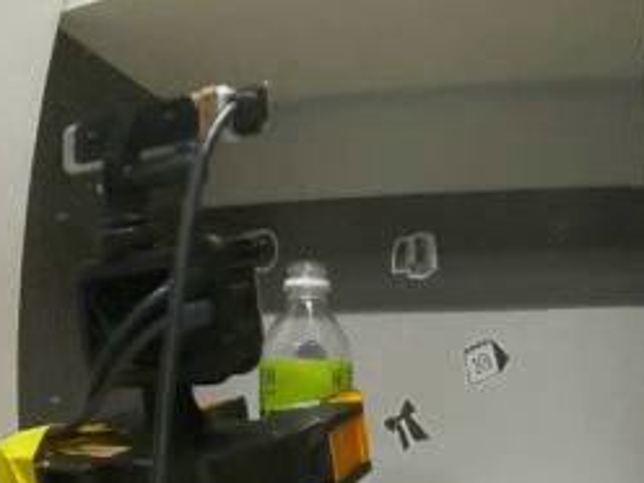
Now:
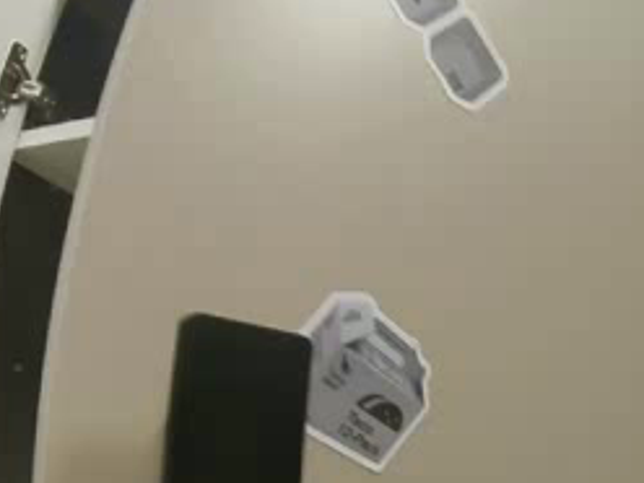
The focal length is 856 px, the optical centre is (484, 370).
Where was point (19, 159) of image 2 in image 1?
[65, 23]
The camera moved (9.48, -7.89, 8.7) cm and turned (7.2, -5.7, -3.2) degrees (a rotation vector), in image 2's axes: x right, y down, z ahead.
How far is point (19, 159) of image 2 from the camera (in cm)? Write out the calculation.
In image 1: (65, 23)
Lens distortion: too large to triangulate
Estimated depth ≈ 58.5 cm
